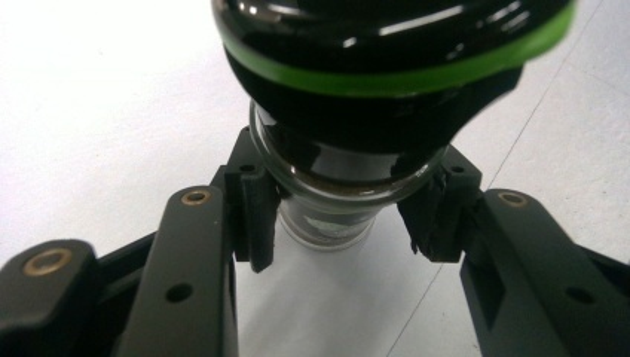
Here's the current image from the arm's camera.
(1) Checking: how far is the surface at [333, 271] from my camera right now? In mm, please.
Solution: 130 mm
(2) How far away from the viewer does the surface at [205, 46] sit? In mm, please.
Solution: 165 mm
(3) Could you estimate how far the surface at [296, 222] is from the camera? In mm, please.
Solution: 98 mm
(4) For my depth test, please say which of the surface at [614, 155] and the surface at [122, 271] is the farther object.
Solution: The surface at [614, 155]
